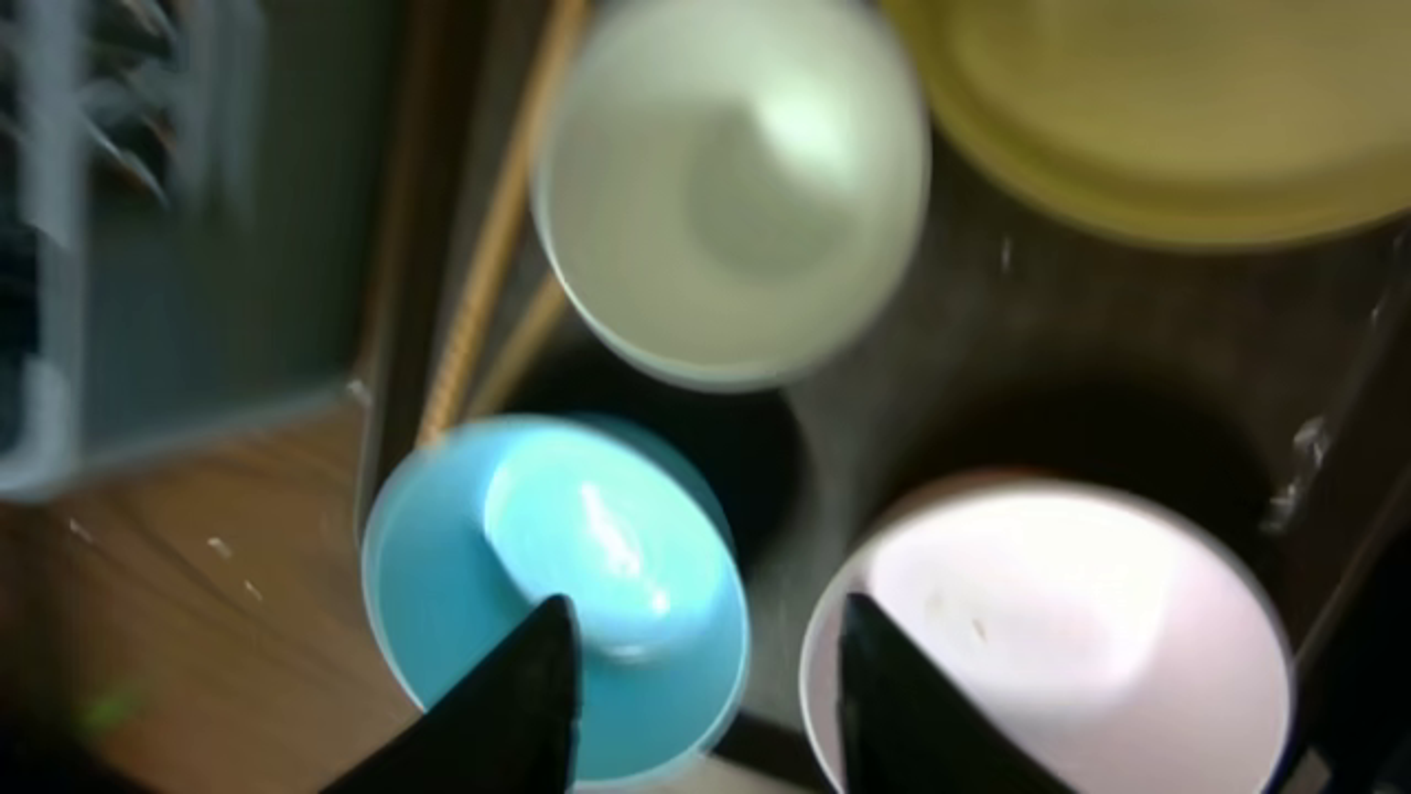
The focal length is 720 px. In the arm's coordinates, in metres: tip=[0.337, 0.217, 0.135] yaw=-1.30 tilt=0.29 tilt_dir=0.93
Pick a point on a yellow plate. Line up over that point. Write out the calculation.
Yellow plate: at (1193, 122)
Spot straight below the gripper: (781, 417)
Offset right in the image ≈ 0.107 m
Offset up in the image ≈ 0.087 m
Image right, in the arm's axes = (cos(yaw), sin(yaw)) = (cos(-1.30), sin(-1.30)) = (0.267, -0.964)
Image up, in the arm's axes = (-sin(yaw), cos(yaw)) = (0.964, 0.267)
Move = offset right · image right + offset up · image up = 0.107 · (0.267, -0.964) + 0.087 · (0.964, 0.267) = (0.112, -0.080) m
Goal = tip + move = (0.337, 0.217) + (0.112, -0.080) = (0.449, 0.137) m
Distance to move = √(0.112² + (-0.080)²) = 0.138 m
Lined up already (within 0.02 m)? 0.138 ≥ 0.02, so no
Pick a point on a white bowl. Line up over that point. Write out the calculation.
White bowl: at (688, 230)
Spot straight below the gripper: (781, 417)
Offset right in the image ≈ -0.017 m
Offset up in the image ≈ 0.057 m
Image right, in the arm's axes = (cos(yaw), sin(yaw)) = (cos(-1.30), sin(-1.30)) = (0.267, -0.964)
Image up, in the arm's axes = (-sin(yaw), cos(yaw)) = (0.964, 0.267)
Move = offset right · image right + offset up · image up = -0.017 · (0.267, -0.964) + 0.057 · (0.964, 0.267) = (0.050, 0.032) m
Goal = tip + move = (0.337, 0.217) + (0.050, 0.032) = (0.387, 0.249) m
Distance to move = √(0.050² + 0.032²) = 0.059 m
Lined up already (within 0.02 m)? 0.059 ≥ 0.02, so no
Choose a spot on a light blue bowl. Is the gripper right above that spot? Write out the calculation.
Light blue bowl: at (448, 605)
Spot straight below the gripper: (781, 417)
Offset right in the image ≈ -0.110 m
Offset up in the image ≈ -0.067 m
Image right, in the arm's axes = (cos(yaw), sin(yaw)) = (cos(-1.30), sin(-1.30)) = (0.267, -0.964)
Image up, in the arm's axes = (-sin(yaw), cos(yaw)) = (0.964, 0.267)
Move = offset right · image right + offset up · image up = -0.110 · (0.267, -0.964) + (-0.067) · (0.964, 0.267) = (-0.094, 0.088) m
Goal = tip + move = (0.337, 0.217) + (-0.094, 0.088) = (0.243, 0.305) m
Distance to move = √((-0.094)² + 0.088²) = 0.129 m
Lined up (within 0.02 m)? 0.129 ≥ 0.02, so no
